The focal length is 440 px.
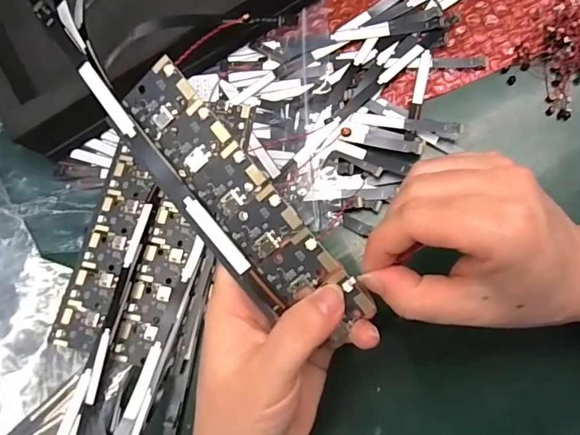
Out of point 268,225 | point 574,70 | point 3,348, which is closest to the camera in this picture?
point 268,225

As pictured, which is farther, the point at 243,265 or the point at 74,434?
the point at 74,434

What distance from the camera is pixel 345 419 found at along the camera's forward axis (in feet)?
0.82

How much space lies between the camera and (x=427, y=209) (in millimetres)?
144

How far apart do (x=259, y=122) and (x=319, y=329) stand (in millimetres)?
156

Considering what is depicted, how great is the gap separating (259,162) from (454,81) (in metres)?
0.14

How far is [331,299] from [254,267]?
35 millimetres

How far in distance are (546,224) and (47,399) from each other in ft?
0.90

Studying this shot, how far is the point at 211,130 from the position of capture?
183 millimetres

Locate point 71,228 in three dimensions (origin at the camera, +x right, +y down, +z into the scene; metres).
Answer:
(-0.137, 0.006, 0.310)

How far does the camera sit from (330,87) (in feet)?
0.90

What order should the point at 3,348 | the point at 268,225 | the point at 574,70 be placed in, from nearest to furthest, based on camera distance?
the point at 268,225, the point at 574,70, the point at 3,348

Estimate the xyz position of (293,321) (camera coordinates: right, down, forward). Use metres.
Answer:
(0.003, 0.038, 0.171)

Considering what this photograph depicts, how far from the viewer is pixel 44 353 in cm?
27.9

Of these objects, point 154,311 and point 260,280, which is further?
point 154,311

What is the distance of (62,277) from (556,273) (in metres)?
0.26

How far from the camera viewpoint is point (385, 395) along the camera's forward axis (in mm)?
251

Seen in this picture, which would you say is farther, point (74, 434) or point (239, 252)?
point (74, 434)

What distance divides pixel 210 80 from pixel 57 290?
0.507ft

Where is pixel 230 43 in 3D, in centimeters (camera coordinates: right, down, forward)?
(-3.7, -11.5, 29.2)

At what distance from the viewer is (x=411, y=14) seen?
10.91 inches

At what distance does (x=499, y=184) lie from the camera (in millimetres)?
143

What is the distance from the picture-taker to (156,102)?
0.19 metres
